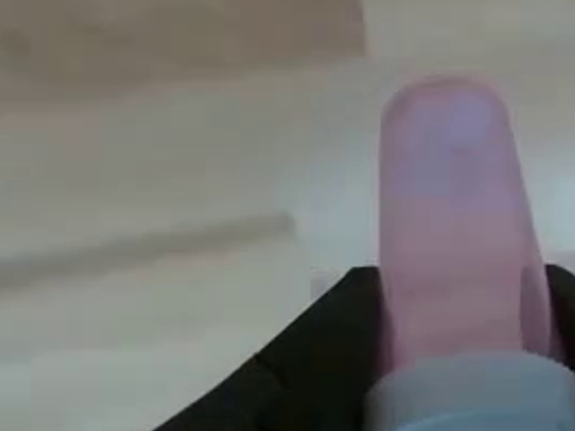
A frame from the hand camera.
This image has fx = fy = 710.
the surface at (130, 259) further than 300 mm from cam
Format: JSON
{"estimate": false}
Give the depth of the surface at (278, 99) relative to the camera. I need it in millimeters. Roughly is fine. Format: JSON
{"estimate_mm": 161}
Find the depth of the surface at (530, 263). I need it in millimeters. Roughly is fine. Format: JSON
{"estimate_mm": 90}
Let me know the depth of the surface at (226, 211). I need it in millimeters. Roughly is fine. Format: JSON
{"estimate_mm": 184}
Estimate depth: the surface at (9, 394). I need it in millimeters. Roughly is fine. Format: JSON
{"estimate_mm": 240}
